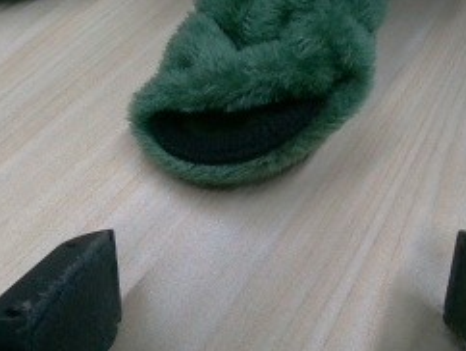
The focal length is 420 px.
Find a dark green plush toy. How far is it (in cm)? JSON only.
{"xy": [258, 85], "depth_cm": 10.8}
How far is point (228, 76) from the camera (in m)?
0.105
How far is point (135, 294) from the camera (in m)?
0.106
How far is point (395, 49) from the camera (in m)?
0.148
